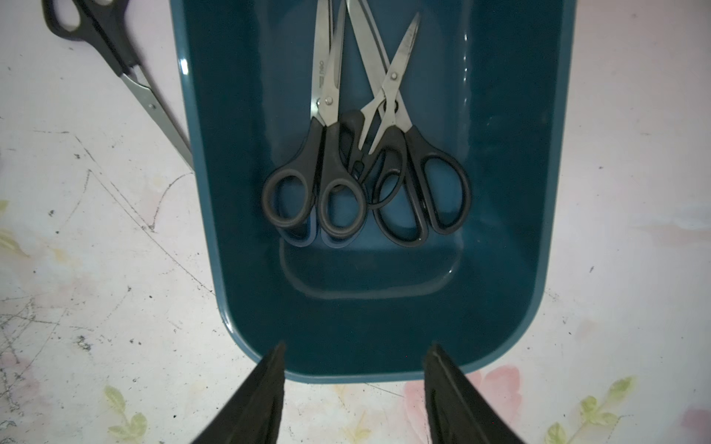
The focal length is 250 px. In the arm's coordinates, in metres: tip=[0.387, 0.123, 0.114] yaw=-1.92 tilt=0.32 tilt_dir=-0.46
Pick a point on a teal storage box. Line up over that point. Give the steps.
Teal storage box: at (519, 192)
Going straight down, the gripper lands at: (349, 271)
Offset right in the image ≈ 0.089 m
Offset up in the image ≈ 0.058 m
Image right, in the arm's axes = (cos(yaw), sin(yaw)) = (cos(-1.92), sin(-1.92)) = (-0.342, -0.940)
Image up, in the arm's axes = (-sin(yaw), cos(yaw)) = (0.940, -0.342)
Move = offset right * image right + offset up * image up = 0.089 * (-0.342, -0.940) + 0.058 * (0.940, -0.342) = (0.024, -0.103) m
Goal = tip + move = (0.387, 0.123) + (0.024, -0.103) = (0.411, 0.020) m
Length of the move = sqrt(0.024^2 + (-0.103)^2) = 0.106 m
Lined up before the move (within 0.02 m)? 0.106 >= 0.02, so no
